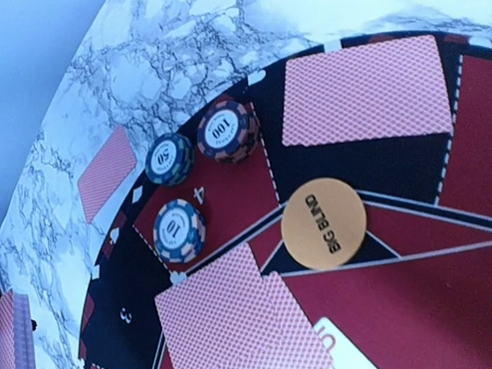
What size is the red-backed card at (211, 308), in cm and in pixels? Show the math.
Real size: about 6.2 cm
Edges: (197, 271), (232, 360)
Size in the image = sqrt((232 - 197)^2 + (360 - 271)^2) = 96 px
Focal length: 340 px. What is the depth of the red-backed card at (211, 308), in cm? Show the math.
Depth = focal length * real size / size in the image = 340 * 6.2 / 96 = 22.0 cm
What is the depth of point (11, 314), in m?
0.154
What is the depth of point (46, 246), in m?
0.387
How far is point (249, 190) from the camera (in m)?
0.214
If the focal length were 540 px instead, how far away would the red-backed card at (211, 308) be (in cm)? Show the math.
Depth = focal length * real size / size in the image = 540 * 6.2 / 96 = 34.9 cm
